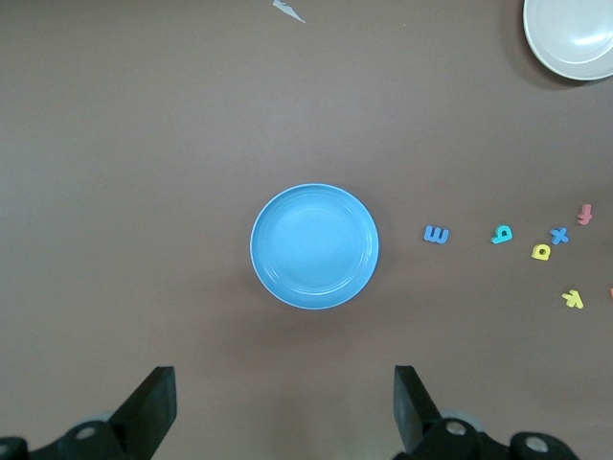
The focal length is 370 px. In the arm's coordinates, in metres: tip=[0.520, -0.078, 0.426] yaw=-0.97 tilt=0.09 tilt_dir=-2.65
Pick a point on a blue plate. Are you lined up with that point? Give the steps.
Blue plate: at (313, 235)
Going straight down, the gripper lands at: (305, 225)
Error right in the picture ≈ 0.013 m
Error up in the picture ≈ -0.015 m
Picture right, in the arm's axes = (cos(yaw), sin(yaw)) = (cos(-0.97), sin(-0.97)) = (0.565, -0.825)
Picture up, in the arm's axes = (-sin(yaw), cos(yaw)) = (0.825, 0.565)
Move = error right × picture right + error up × picture up = 0.013 × (0.565, -0.825) + (-0.015) × (0.825, 0.565) = (-0.005, -0.019) m
Goal = tip + move = (0.520, -0.078) + (-0.005, -0.019) = (0.515, -0.097) m
Length of the move = √((-0.005)² + (-0.019)²) = 0.01965 m
Lined up (within 0.02 m)? 0.01965 < 0.02, so yes
